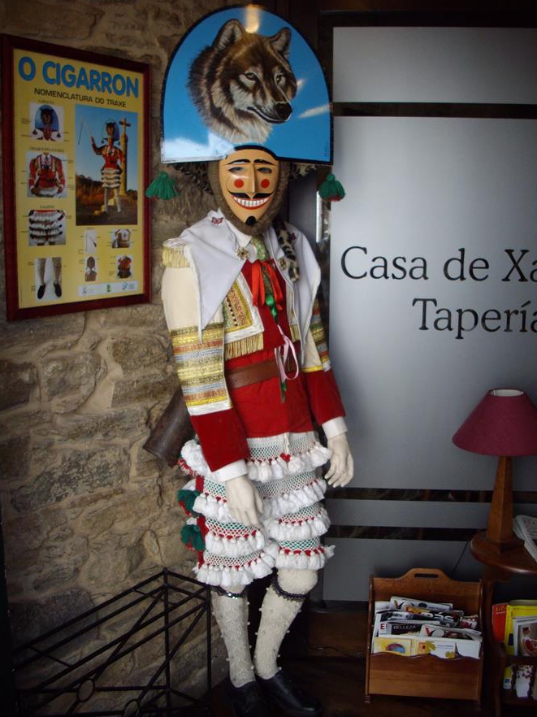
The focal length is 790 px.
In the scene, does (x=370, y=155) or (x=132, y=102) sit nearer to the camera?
(x=132, y=102)

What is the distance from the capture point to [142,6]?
2106mm

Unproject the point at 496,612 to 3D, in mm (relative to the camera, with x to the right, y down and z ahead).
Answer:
(715, 795, 2464)

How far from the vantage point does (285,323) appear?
2.13 metres

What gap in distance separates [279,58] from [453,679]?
189cm

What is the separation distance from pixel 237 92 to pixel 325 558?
1.28 metres

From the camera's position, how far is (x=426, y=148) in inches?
98.5

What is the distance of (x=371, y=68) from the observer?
2458 mm

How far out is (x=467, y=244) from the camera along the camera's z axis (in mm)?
2557

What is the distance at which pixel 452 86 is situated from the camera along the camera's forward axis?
247 cm

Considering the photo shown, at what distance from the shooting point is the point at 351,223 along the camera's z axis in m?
2.55

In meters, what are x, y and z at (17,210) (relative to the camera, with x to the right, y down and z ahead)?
(-0.57, -0.34, 1.79)

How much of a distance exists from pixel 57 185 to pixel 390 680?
177cm

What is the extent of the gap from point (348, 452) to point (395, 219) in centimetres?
79

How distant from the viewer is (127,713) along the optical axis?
2263 mm

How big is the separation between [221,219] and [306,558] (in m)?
0.95

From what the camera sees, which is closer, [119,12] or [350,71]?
[119,12]

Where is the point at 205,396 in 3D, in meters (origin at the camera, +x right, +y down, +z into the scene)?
(-0.16, 0.09, 1.95)

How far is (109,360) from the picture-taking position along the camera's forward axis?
6.98ft

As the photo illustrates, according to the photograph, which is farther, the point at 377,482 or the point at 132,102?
the point at 377,482

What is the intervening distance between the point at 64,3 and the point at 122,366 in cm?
92
